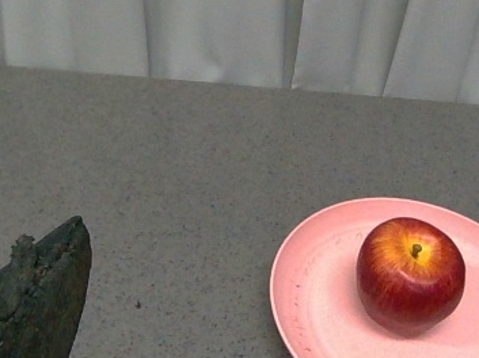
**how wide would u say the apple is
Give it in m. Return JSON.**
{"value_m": 0.076}

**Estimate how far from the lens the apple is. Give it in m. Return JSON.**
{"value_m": 0.381}

